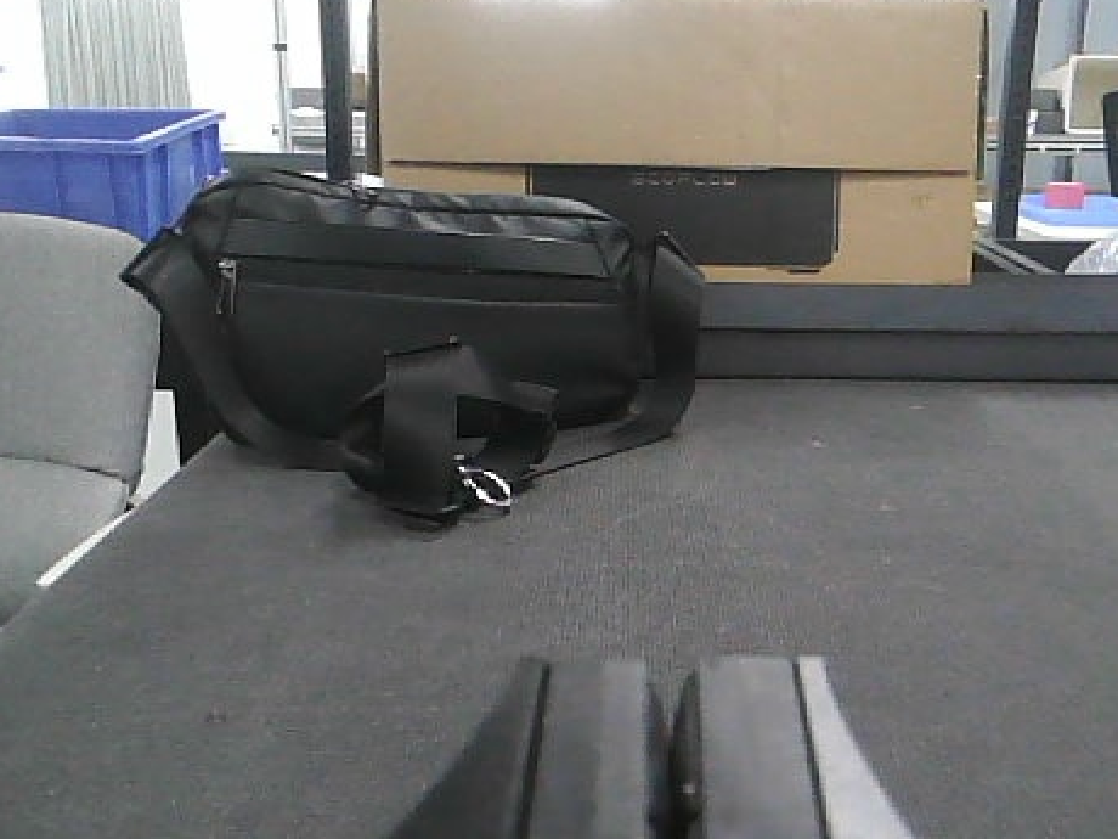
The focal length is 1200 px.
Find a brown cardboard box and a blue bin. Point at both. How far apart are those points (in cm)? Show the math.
Brown cardboard box: at (803, 127), depth: about 88.3 cm
Blue bin: at (117, 169), depth: about 137.9 cm
Offset across the image: about 71.8 cm
Depth offset = 137.9 - 88.3 = 49.6 cm
Straight-line distance = sqrt(offset across the image^2 + depth offset^2) = sqrt(71.8^2 + 49.6^2) = 87.3 cm
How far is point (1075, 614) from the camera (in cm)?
53.0
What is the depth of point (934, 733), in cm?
43.4
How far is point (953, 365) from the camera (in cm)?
90.9
